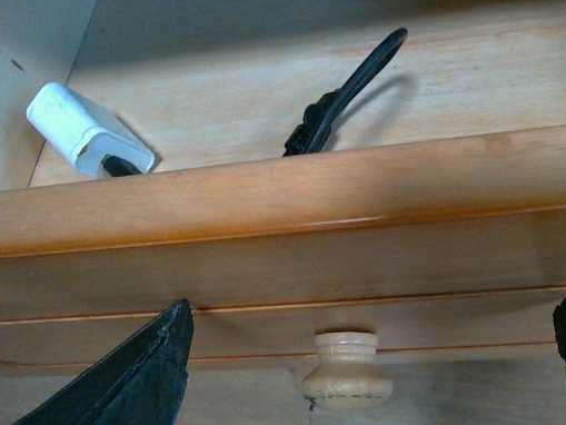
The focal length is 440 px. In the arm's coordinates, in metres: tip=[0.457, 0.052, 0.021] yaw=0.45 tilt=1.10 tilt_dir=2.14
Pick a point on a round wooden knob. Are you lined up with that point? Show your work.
Round wooden knob: pixel (346, 368)
Spot straight below the gripper: (364, 308)
Offset right in the picture ~ -0.008 m
Offset up in the picture ~ -0.010 m
Picture right, in the arm's axes = (cos(yaw), sin(yaw)) = (cos(0.45), sin(0.45)) = (0.900, 0.435)
Picture up, in the arm's axes = (-sin(yaw), cos(yaw)) = (-0.435, 0.900)
Move = offset right * picture right + offset up * picture up = -0.008 * (0.900, 0.435) + (-0.010) * (-0.435, 0.900) = (-0.003, -0.012) m
Target = tip + move = (0.457, 0.052) + (-0.003, -0.012) = (0.454, 0.040) m
Length of the move = sqrt((-0.003)**2 + (-0.012)**2) = 0.012 m
Lined up (within 0.02 m)? 0.012 < 0.02, so yes
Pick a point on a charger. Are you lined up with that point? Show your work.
Charger: pixel (86, 131)
Spot straight below the gripper: (364, 308)
Offset right in the picture ~ -0.127 m
Offset up in the picture ~ 0.098 m
Picture right, in the arm's axes = (cos(yaw), sin(yaw)) = (cos(0.45), sin(0.45)) = (0.900, 0.435)
Picture up, in the arm's axes = (-sin(yaw), cos(yaw)) = (-0.435, 0.900)
Move = offset right * picture right + offset up * picture up = -0.127 * (0.900, 0.435) + 0.098 * (-0.435, 0.900) = (-0.157, 0.033) m
Target = tip + move = (0.457, 0.052) + (-0.157, 0.033) = (0.300, 0.085) m
Length of the move = sqrt((-0.157)**2 + 0.033**2) = 0.160 m
Lined up (within 0.02 m)? 0.160 >= 0.02, so no
